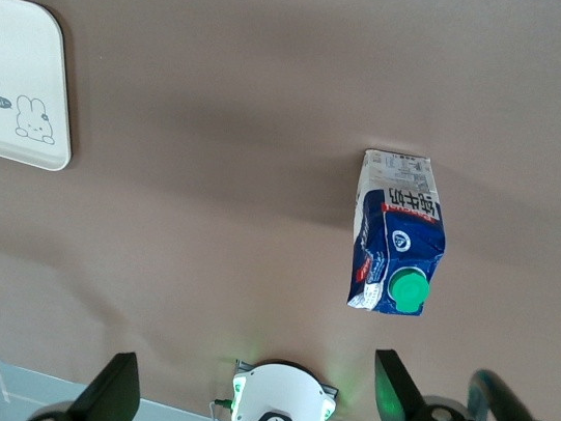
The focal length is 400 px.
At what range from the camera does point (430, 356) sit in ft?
2.037

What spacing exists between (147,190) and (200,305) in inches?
8.53

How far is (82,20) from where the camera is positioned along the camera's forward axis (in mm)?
470

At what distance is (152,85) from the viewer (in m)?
0.493

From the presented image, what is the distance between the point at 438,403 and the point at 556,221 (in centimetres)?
46.7

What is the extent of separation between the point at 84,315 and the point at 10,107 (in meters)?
0.391

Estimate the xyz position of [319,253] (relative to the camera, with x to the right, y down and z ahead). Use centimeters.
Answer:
(5.6, 6.1, 56.7)

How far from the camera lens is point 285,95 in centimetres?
46.7

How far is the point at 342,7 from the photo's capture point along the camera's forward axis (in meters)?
0.410

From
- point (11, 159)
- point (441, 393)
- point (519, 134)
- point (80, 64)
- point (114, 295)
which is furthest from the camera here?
point (114, 295)

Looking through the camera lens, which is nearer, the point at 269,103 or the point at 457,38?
the point at 457,38

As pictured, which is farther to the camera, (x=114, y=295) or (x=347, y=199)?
(x=114, y=295)

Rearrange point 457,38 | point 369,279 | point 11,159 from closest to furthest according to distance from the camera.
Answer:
point 369,279 < point 457,38 < point 11,159

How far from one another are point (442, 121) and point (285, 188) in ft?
0.670

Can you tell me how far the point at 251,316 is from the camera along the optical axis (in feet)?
2.152

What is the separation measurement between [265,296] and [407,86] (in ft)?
1.206

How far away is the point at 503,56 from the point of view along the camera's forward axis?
40.1cm

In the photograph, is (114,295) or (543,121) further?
(114,295)

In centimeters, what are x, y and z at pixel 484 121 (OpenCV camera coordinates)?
(22.4, -9.7, 43.6)

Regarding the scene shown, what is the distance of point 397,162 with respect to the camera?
1.484 feet

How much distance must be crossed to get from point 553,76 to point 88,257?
68.5 centimetres

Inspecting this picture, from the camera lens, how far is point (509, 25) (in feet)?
1.271

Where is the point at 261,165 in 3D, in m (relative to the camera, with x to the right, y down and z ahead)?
(-0.024, -0.058, 0.517)
